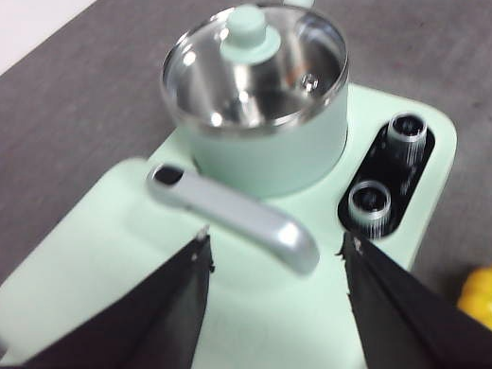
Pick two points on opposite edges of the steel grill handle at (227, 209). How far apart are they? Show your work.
True size: about 13.8 cm
Edge pixels: (151, 170), (318, 257)
Apparent size = sqrt((318 - 151)^2 + (257 - 170)^2) = 188 px
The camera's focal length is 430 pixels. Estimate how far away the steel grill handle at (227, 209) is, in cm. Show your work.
Depth = focal length * true size / apparent size = 430 * 13.8 / 188 = 31.6 cm
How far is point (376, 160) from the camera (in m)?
0.38
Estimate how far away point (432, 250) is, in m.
0.38
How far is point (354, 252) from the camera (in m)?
0.11
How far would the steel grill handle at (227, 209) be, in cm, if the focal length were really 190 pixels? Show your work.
Depth = focal length * true size / apparent size = 190 * 13.8 / 188 = 13.9 cm
